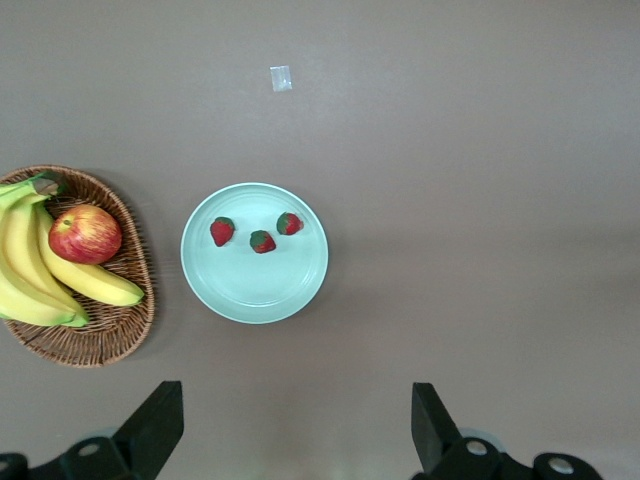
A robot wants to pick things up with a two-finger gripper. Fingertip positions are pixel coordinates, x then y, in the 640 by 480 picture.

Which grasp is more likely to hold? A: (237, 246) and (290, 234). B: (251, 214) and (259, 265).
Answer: B

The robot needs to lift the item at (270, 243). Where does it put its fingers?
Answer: [[244, 230], [283, 250]]

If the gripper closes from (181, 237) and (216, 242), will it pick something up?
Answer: No

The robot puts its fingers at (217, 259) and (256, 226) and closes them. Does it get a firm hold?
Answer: No

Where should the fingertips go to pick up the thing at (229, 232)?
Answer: [[206, 228], [242, 230]]

